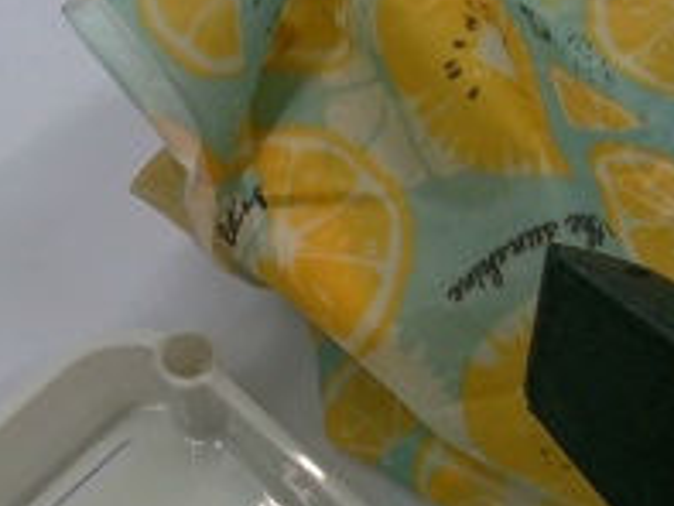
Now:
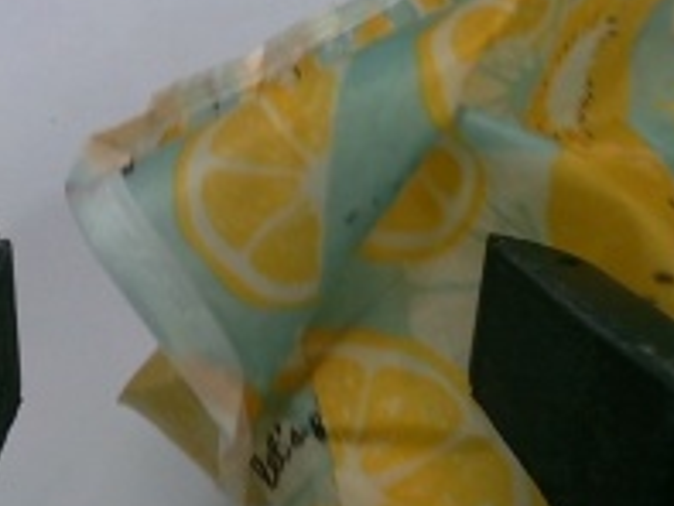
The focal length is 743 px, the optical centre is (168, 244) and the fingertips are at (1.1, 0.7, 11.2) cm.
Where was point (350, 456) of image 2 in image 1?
[282, 215]
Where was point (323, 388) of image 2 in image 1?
[263, 167]
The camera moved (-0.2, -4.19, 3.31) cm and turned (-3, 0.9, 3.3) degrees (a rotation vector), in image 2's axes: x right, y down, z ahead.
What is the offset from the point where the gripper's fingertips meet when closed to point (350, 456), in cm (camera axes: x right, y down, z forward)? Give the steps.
Match in image 1: (282, 215)
Lens distortion: small
Corrected for the turn = (282, 215) rotated by (3, -0.9, -3.3) degrees = (267, 170)
Parallax in y = 170 - 456 = -286 px
Pixels from centre = 170 - 244 = -74 px
Depth = (focal length * move down - pixels from centre * move ahead) / parallax = (743 * (-4.19) - (-74) * 3.31) / (-286) = (-3113.17 - (-244.94)) / (-286) = -2868.23 / (-286) = 10.0 cm
Right of the camera = (x - centre x) * depth / focal length = (350 - 168) * 10.0 / 743 = 2.4 cm
Down from the camera = (y - centre y) * depth / focal length = (456 - 244) * 10.0 / 743 = 2.9 cm
Offset = (right, down, depth) - fingertips = (2.4, 2.9, 10.0) - (1.1, 0.7, 11.2) = (1.3, 2.2, -1.2) cm
Between the fingers? maybe
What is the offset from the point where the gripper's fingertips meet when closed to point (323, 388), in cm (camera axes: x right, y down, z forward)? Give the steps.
Match in image 1: (263, 167)
Lens distortion: small
Corrected for the turn = (263, 167) rotated by (3, -0.9, -3.3) degrees = (246, 123)
Parallax in y = 123 - 388 = -265 px
Pixels from centre = 123 - 244 = -121 px
Depth = (focal length * move down - pixels from centre * move ahead) / parallax = (743 * (-4.19) - (-121) * 3.31) / (-265) = (-3113.17 - (-400.51)) / (-265) = -2712.66 / (-265) = 10.2 cm
Right of the camera = (x - centre x) * depth / focal length = (323 - 168) * 10.2 / 743 = 2.1 cm
Down from the camera = (y - centre y) * depth / focal length = (388 - 244) * 10.2 / 743 = 2.0 cm
Offset = (right, down, depth) - fingertips = (2.1, 2.0, 10.2) - (1.1, 0.7, 11.2) = (1.0, 1.3, -1.0) cm
Between the fingers? yes
